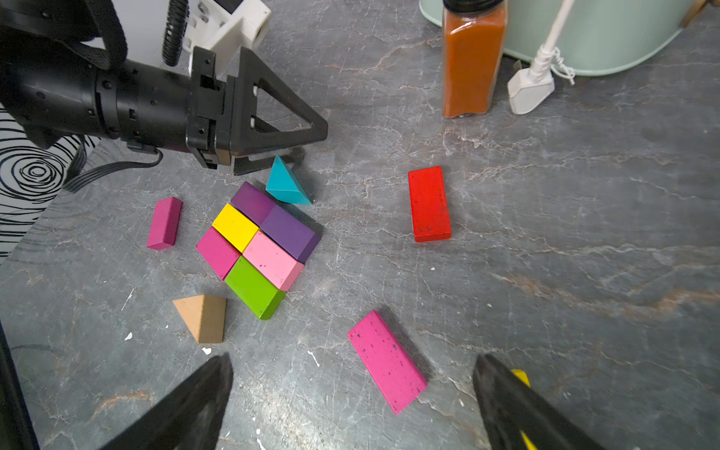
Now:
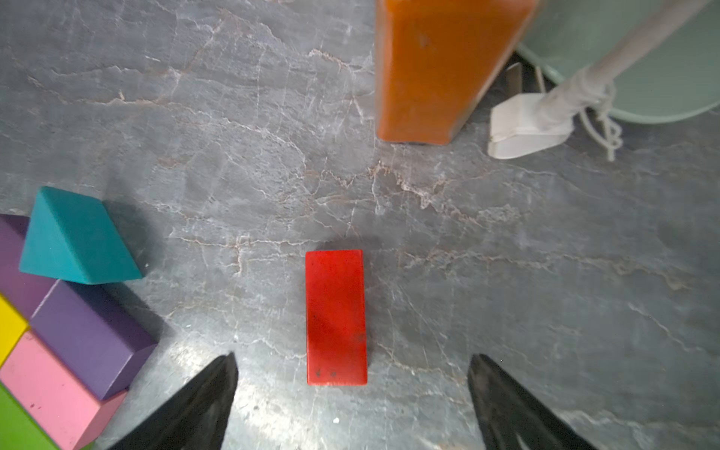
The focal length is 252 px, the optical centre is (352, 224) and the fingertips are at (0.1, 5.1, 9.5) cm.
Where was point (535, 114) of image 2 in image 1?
[528, 75]
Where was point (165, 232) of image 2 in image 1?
[324, 183]
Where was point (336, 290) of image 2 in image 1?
[426, 187]
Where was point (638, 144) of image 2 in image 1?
[615, 91]
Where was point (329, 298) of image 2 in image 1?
[423, 191]
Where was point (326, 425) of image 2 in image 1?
[426, 271]
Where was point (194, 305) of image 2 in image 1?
[341, 216]
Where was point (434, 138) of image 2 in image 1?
[476, 108]
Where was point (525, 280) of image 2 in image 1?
[550, 175]
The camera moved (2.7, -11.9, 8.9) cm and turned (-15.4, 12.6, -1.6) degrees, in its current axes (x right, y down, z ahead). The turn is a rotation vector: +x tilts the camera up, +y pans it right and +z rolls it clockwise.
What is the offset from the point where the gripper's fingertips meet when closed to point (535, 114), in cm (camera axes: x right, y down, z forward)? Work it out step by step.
Match in image 1: (528, 75)
Lens distortion: small, but non-square pixels can throw off triangulation
Depth by eye ≈ 10.1 cm
Right of the camera ≈ 7.3 cm
Down from the camera ≈ -4.1 cm
Offset = (right, down, depth) - fingertips = (7.3, -4.1, 10.1) - (0.1, 5.1, 9.5) = (7.2, -9.2, 0.6) cm
Is that point where the fingertips would close? no
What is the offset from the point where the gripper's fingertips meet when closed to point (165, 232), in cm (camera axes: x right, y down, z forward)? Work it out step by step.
Match in image 1: (324, 183)
Lens distortion: small
Without the rotation = (324, 183) rotated by (15.4, -12.6, 1.6) degrees = (262, 102)
Parallax in y = 102 - 232 = -130 px
Pixels from centre = 102 - 224 = -122 px
Depth = (focal length * move down - pixels from centre * move ahead) / parallax = (252 * (-11.9) - (-122) * 8.9) / (-130) = (-2998.8 - (-1085.8)) / (-130) = -1913 / (-130) = 14.7 cm
Right of the camera = (x - centre x) * depth / focal length = (165 - 352) * 14.7 / 252 = -10.9 cm
Down from the camera = (y - centre y) * depth / focal length = (232 - 224) * 14.7 / 252 = 0.5 cm
Offset = (right, down, depth) - fingertips = (-10.9, 0.5, 14.7) - (0.1, 5.1, 9.5) = (-11.0, -4.6, 5.2) cm
Is that point where the fingertips would close? no
